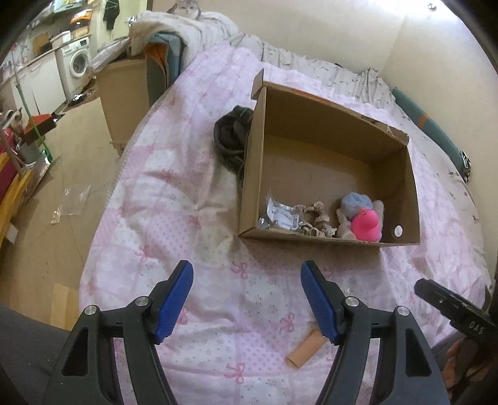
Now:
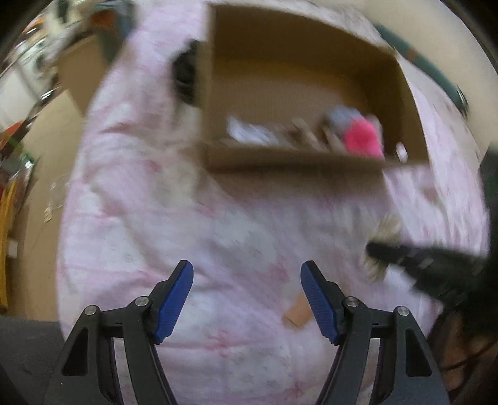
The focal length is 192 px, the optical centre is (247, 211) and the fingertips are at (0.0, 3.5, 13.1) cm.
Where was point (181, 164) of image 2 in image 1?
[219, 226]
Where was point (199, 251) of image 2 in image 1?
[230, 302]
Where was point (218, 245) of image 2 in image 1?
[246, 300]
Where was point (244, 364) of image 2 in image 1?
[253, 391]
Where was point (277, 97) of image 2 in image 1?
[304, 176]
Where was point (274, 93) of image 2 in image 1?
[302, 173]
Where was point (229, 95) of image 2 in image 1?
[265, 170]
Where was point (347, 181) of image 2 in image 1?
[349, 255]
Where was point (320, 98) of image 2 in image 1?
[338, 181]
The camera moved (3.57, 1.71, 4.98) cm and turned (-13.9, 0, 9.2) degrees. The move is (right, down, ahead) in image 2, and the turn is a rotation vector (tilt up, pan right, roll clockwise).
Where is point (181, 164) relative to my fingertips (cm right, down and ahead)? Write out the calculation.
Match in image 1: (219, 226)
Lens distortion: too large to triangulate
Depth by eye ≈ 19.9 cm
Right of the camera ≈ -7.2 cm
Down from the camera ≈ -5.3 cm
Offset = (right, down, depth) − fingertips = (-7.2, -5.3, 19.9) − (0.0, 3.5, 13.1) = (-7.2, -8.8, 6.8) cm
Is that point where the fingertips would close? no
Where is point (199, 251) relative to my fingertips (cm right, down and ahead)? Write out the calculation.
Match in image 1: (230, 302)
Lens distortion: small
Without the rotation = (230, 302) rotated by (13.9, 0, -9.2) degrees = (241, 251)
Disparity in x = 241 − 199 = 42 px
Pixels from centre = 241 − 247 = -6 px
Depth = (focal length × move right − pixels from centre × move ahead) ÷ disparity = (192 × 3.57 − (-6) × 4.98) ÷ 42 = (685.44 − (-29.88)) ÷ 42 = 715.32 ÷ 42 = 17.0 cm
Right of the camera = (x − centre x) × depth ÷ focal length = (199 − 247) × 17.0 ÷ 192 = -4.2 cm
Down from the camera = (y − centre y) × depth ÷ focal length = (251 − 211) × 17.0 ÷ 192 = 3.5 cm
Offset = (right, down, depth) − fingertips = (-4.2, 3.5, 17.0) − (0.0, 3.5, 13.1) = (-4.2, 0.0, 3.9) cm
Is that point where the fingertips would close? no
